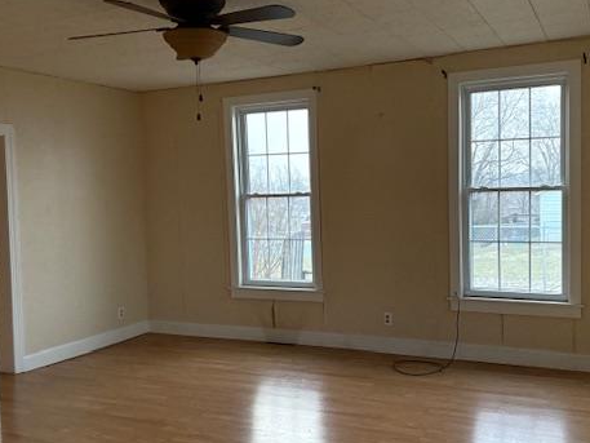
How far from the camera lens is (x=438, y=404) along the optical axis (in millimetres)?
3966

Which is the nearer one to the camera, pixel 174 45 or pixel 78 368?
pixel 174 45

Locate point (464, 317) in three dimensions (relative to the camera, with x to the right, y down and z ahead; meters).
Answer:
(1.39, 0.79, 4.98)

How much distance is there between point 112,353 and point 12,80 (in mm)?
2508

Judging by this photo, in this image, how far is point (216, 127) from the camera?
598 centimetres

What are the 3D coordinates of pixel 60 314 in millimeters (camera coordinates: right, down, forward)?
(-2079, 824, 5528)

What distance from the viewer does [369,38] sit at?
4.29 meters

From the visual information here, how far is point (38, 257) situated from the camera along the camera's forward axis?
17.5 feet

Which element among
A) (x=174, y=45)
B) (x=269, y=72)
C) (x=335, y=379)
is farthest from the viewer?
(x=269, y=72)

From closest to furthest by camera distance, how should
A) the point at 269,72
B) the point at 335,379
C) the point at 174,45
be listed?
the point at 174,45
the point at 335,379
the point at 269,72

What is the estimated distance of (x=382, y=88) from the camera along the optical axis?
204 inches

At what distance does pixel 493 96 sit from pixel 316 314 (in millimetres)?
2453

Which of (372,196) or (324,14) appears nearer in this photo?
(324,14)

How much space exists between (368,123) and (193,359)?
8.36 ft

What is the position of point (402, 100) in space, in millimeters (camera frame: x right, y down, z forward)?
(900, -1018, 5096)

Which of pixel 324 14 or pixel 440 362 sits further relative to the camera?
pixel 440 362

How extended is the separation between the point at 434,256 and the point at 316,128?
5.07 ft

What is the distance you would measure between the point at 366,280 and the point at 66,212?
276 centimetres

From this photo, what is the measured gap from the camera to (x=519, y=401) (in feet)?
13.0

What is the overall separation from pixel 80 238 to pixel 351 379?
9.39 feet

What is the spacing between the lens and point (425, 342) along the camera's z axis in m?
5.13

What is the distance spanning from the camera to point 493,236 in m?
4.85

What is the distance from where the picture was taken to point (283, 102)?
5662mm
